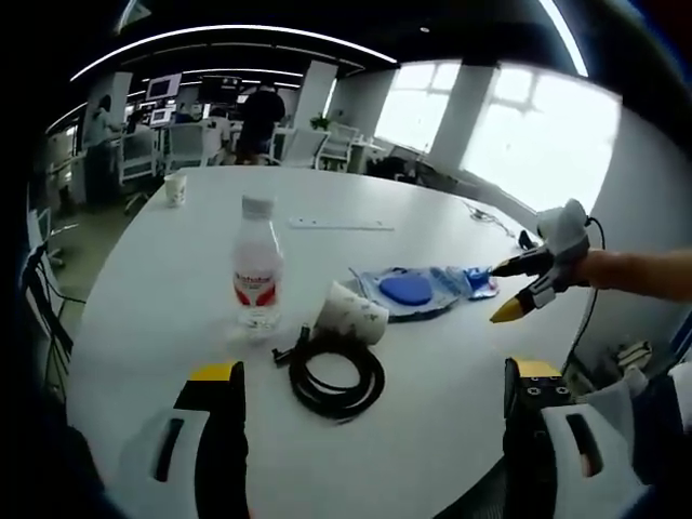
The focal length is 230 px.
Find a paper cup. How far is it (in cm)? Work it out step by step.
Pixel: (347, 313)
Opposite edges: (323, 304), (384, 330)
Apparent size = sqrt((384 - 323)^2 + (330 - 304)^2) = 66 px
Actual size: about 8.1 cm
Distance = focal length * actual size / apparent size = 230 * 8.1 / 66 = 28.2 cm
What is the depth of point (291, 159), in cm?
190.7
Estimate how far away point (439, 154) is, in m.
2.887
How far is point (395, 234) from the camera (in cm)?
62.9
